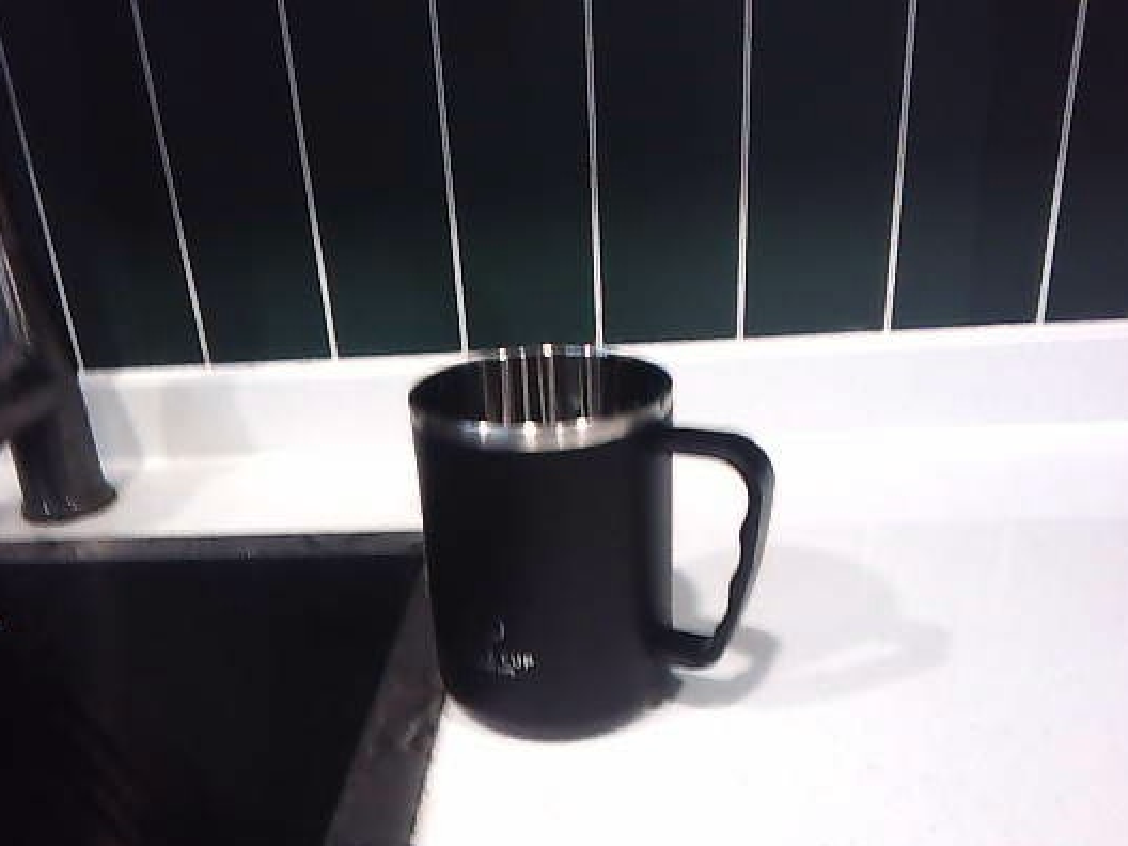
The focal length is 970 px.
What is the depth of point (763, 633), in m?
0.370
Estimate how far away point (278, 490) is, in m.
0.539
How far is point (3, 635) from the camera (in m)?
0.489
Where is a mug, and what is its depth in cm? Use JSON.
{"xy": [547, 447], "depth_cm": 28.1}
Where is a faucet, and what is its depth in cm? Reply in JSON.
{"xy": [16, 396], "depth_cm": 47.3}
